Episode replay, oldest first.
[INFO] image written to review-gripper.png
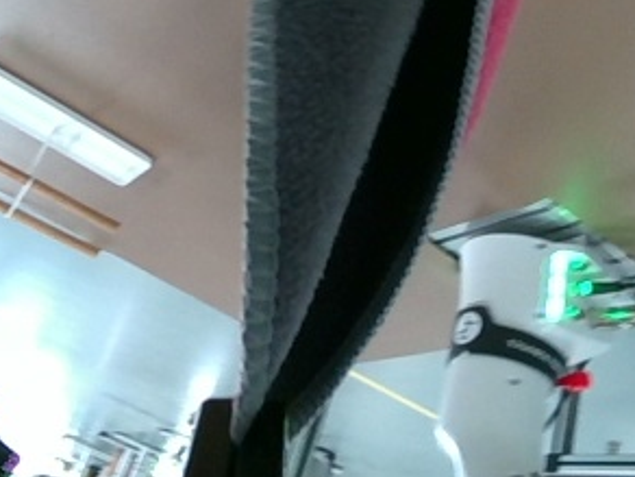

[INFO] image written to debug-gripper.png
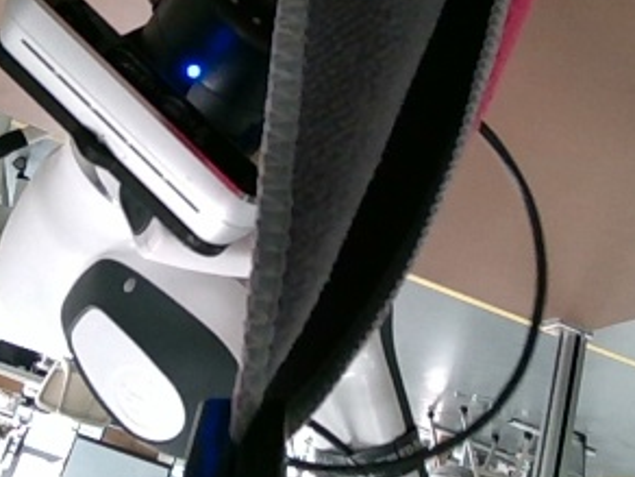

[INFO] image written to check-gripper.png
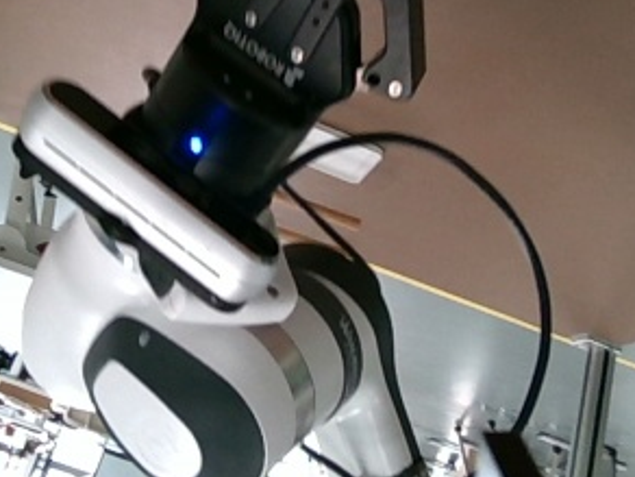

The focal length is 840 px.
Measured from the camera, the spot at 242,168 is 435 millimetres away.
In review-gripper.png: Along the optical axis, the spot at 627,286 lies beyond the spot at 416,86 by 821 millimetres.
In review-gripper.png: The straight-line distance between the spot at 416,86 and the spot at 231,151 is 838 millimetres.
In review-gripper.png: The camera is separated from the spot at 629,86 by 688 millimetres.
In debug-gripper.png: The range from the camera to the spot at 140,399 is 429 millimetres.
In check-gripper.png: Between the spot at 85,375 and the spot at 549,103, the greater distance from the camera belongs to the spot at 549,103.
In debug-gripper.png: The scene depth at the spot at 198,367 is 409 millimetres.
